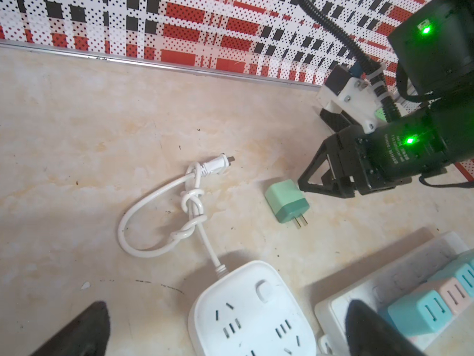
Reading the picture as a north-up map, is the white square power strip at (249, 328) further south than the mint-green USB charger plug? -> yes
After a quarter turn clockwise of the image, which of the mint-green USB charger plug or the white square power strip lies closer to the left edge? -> the white square power strip
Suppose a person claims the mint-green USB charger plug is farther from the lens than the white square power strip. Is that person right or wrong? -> right
